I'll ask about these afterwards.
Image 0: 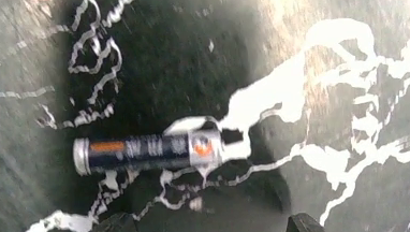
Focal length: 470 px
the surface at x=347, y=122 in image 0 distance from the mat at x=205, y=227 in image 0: 0.057 m
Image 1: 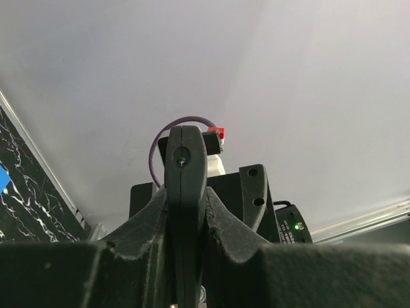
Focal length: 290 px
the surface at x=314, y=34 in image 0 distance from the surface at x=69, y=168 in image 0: 0.083 m
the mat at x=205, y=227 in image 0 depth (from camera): 0.154 m
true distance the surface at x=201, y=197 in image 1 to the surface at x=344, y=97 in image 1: 0.743 m
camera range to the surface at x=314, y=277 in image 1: 0.032 m
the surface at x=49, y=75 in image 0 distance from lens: 0.133 m
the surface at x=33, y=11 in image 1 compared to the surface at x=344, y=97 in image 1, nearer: The surface at x=33, y=11 in image 1
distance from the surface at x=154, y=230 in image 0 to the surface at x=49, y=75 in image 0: 0.059 m
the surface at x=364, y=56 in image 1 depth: 0.687 m
